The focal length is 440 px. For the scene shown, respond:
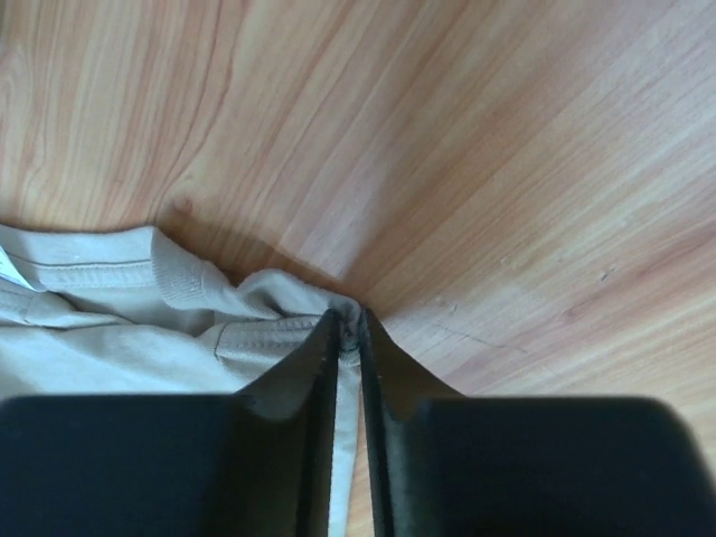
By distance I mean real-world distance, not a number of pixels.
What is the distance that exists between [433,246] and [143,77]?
0.098 meters

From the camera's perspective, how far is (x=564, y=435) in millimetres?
32

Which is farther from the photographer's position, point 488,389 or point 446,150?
point 488,389

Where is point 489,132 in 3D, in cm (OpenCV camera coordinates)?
(3.3, -3.3, 10.5)

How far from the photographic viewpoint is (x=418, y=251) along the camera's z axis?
129mm

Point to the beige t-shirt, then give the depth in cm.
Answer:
[135,324], 18.4 cm

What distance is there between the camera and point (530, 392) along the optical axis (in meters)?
0.146

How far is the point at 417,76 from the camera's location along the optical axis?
10.3 cm

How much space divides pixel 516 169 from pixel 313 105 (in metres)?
0.055

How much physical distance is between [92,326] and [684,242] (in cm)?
21.9

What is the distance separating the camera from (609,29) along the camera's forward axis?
8.7 cm

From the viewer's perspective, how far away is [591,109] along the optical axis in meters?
0.096

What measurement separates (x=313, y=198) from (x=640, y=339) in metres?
0.103

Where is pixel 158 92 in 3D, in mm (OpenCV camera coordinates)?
(-57, -51, 126)

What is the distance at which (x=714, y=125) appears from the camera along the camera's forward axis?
91 mm

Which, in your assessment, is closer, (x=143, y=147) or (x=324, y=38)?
(x=324, y=38)

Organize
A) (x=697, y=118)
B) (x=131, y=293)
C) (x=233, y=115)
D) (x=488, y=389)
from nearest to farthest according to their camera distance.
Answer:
(x=697, y=118), (x=233, y=115), (x=488, y=389), (x=131, y=293)

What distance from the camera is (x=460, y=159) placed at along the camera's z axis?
0.364ft
